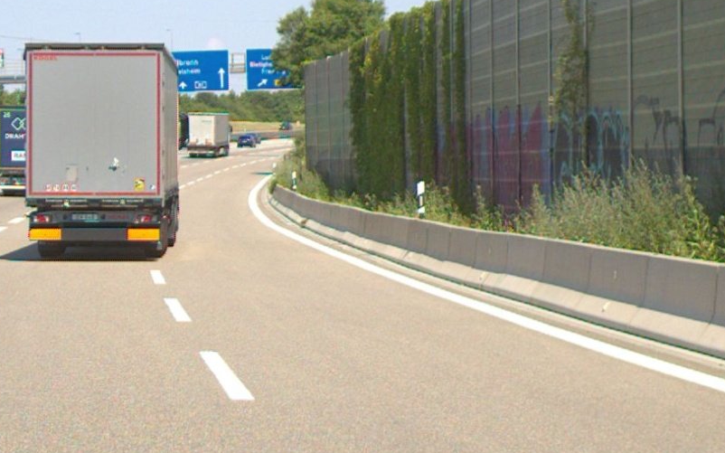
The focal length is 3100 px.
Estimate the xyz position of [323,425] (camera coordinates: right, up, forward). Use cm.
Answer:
(-25, -125, 1962)

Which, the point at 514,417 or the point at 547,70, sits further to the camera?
the point at 547,70

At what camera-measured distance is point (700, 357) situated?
27175 mm

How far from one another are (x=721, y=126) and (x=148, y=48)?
18.2m

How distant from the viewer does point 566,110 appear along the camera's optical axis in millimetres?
53812

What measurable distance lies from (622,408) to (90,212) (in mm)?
34711

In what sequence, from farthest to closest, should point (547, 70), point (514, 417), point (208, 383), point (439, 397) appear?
point (547, 70) > point (208, 383) > point (439, 397) > point (514, 417)

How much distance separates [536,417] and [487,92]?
45.3 metres

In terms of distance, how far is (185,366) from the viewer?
25369 mm

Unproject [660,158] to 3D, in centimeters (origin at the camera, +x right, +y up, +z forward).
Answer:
(425, 97, 4447)

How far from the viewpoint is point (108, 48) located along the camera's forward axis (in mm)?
55717

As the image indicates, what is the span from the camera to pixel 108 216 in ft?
183

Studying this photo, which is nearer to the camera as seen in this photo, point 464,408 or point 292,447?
point 292,447

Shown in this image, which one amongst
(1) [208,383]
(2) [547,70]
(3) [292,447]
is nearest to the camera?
(3) [292,447]

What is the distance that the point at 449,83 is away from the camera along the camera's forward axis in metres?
74.7

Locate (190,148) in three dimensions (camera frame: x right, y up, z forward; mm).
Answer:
(-3087, 1390, 55367)

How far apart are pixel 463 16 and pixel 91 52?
59.7ft

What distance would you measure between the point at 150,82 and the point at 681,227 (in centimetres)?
2111

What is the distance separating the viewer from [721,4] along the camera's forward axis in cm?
3966

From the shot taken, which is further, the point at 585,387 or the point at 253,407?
the point at 585,387

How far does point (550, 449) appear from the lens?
18083 millimetres

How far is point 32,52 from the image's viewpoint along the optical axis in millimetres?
55474

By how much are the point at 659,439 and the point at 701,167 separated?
2268 centimetres
